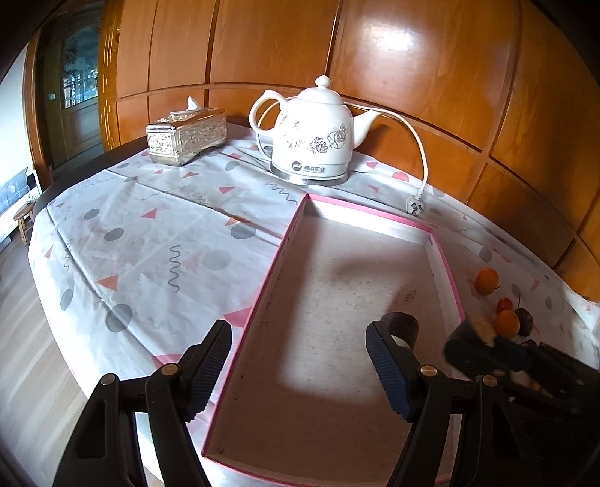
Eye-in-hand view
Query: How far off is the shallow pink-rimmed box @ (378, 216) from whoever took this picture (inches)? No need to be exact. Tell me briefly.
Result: Depth: 11 inches.
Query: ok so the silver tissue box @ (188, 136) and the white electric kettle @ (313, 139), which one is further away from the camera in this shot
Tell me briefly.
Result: Probably the silver tissue box.
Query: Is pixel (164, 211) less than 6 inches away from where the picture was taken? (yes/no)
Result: No.
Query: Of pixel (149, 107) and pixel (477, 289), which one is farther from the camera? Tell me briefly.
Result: I think pixel (149, 107).
